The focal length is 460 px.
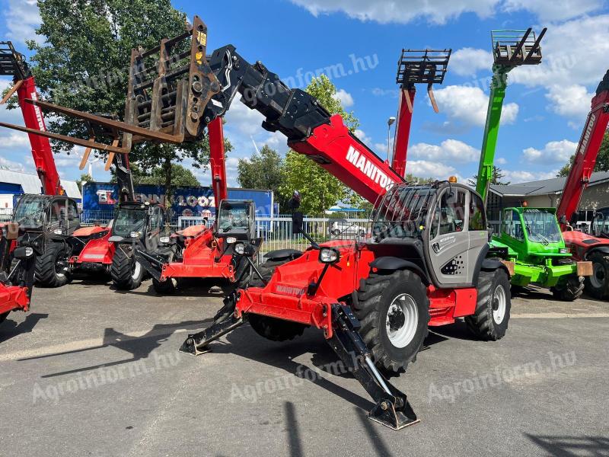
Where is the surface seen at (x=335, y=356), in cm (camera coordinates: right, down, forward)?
(42, 175, 633)

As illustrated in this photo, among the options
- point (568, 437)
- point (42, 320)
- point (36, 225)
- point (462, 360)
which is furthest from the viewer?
point (36, 225)

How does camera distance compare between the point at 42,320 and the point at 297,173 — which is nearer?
the point at 42,320

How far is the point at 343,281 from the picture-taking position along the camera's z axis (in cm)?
579

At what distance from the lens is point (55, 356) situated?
6258mm

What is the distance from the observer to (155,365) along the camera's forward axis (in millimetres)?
5840

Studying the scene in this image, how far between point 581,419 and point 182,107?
5.03 m

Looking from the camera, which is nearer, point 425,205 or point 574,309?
point 425,205

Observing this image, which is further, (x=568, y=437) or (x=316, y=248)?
(x=316, y=248)

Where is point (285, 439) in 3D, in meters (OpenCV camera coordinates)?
(-0.16, 1.79, 3.94)

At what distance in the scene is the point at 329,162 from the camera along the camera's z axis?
8.04m

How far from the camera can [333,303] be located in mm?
4992

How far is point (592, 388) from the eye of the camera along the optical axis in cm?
527

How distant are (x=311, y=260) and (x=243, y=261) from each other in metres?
1.21

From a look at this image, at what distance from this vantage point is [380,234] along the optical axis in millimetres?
6906

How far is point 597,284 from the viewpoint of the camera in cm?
1188

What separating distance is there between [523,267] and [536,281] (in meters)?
0.45

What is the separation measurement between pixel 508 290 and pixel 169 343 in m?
5.50

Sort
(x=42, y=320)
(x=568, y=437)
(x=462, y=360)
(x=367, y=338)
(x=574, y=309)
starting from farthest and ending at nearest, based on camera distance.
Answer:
(x=574, y=309)
(x=42, y=320)
(x=462, y=360)
(x=367, y=338)
(x=568, y=437)

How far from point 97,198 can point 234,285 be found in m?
17.7

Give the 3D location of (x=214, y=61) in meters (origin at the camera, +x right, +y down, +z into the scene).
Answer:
(-1.28, -2.38, 6.61)

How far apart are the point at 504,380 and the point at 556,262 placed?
23.1ft

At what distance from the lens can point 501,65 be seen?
39.8 ft
